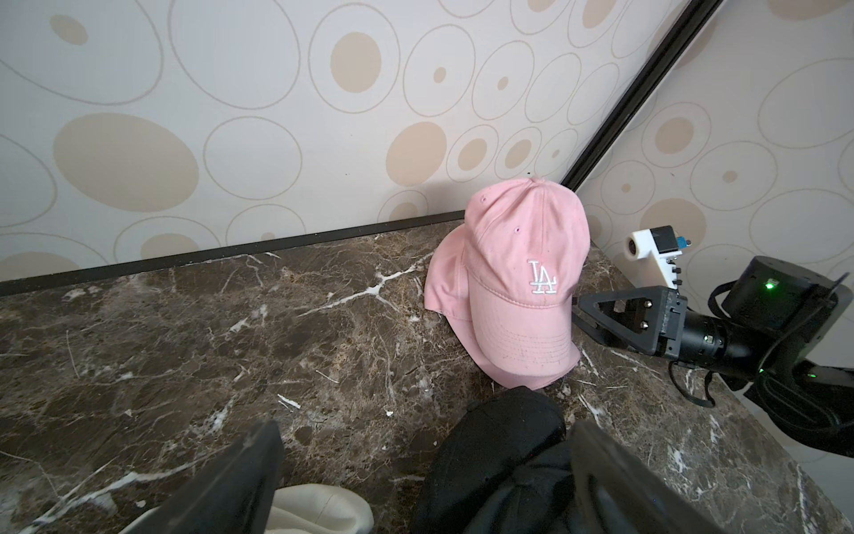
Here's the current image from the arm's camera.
Would the hand remain short of the brim at pixel (523, 338) following a 12 centimeters forward move along its axis? Reply YES or NO.
YES.

Please find the distance between the black cap at pixel (505, 430) and the gripper's fingertips. (in centimetres)
21.3 centimeters.

Need the left-right offset of the brim at pixel (523, 338) wrt the fingertips. (in centimetres)
11.4 centimeters to the right.

